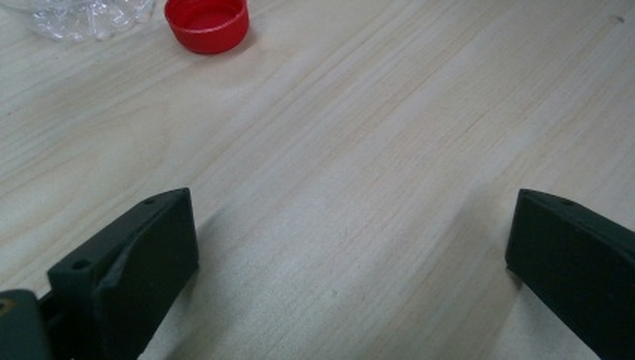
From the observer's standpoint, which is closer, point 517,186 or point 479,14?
point 517,186

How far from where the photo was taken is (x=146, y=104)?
124 millimetres

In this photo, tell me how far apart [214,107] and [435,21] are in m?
0.102

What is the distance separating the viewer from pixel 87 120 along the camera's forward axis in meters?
0.120

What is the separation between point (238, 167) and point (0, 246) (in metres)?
0.076

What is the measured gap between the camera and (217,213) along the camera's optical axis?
0.104 metres

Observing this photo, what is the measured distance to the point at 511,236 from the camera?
0.274 ft

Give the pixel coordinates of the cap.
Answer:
[207, 23]

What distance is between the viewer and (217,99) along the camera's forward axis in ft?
0.408

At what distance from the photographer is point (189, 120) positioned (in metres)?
0.120

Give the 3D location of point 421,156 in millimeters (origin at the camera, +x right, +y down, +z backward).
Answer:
(36, -8, -113)

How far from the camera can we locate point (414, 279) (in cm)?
9.4

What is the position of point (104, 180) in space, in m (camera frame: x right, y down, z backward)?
(-0.072, 0.000, -0.109)

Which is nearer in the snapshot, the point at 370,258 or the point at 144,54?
the point at 370,258

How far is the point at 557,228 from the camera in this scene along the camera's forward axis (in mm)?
70

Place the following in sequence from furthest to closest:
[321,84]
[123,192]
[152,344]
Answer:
[321,84] → [123,192] → [152,344]

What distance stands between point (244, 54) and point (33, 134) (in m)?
0.083

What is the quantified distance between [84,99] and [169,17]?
0.047 metres
